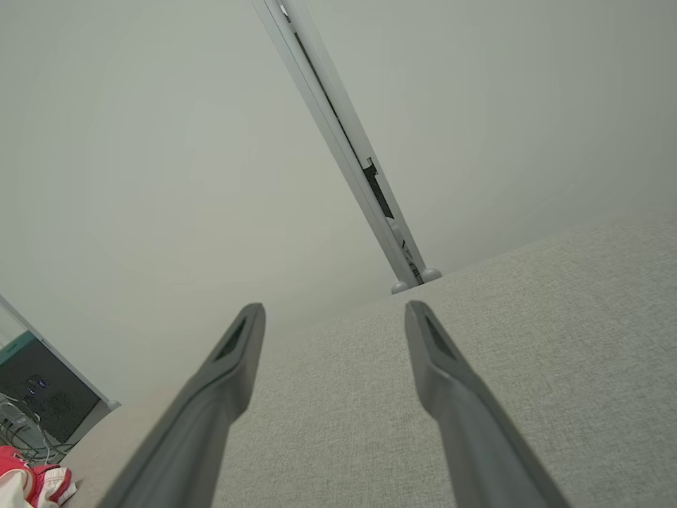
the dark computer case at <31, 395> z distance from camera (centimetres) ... 152
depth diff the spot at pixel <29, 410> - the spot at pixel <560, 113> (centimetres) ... 88
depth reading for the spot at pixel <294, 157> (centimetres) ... 68
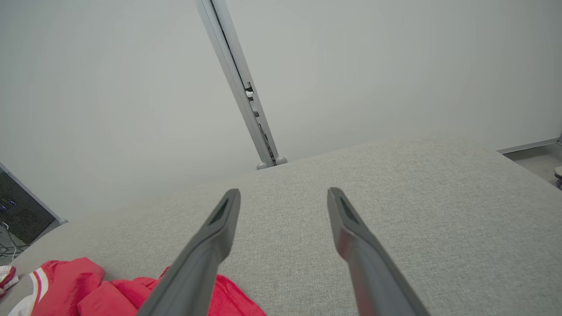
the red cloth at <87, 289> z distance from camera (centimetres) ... 24
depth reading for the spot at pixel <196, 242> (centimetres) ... 7
